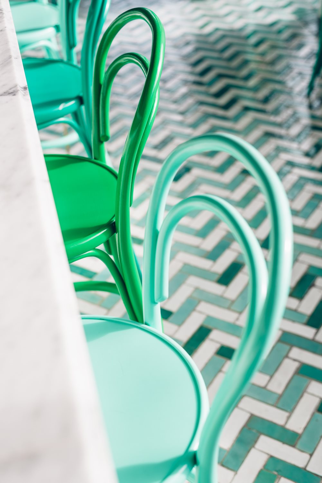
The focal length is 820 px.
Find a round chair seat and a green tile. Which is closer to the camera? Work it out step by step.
Round chair seat: at (82, 200), depth ≈ 185.9 cm
Green tile: at (272, 430), depth ≈ 209.6 cm
Comparison: 185.9 < 209.6
Answer: round chair seat
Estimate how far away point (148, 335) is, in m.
1.582
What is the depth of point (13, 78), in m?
1.491
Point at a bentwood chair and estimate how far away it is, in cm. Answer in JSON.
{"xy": [98, 182], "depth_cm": 190.6}
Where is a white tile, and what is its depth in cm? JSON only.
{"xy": [282, 451], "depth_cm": 204.5}
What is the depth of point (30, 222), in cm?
123.5
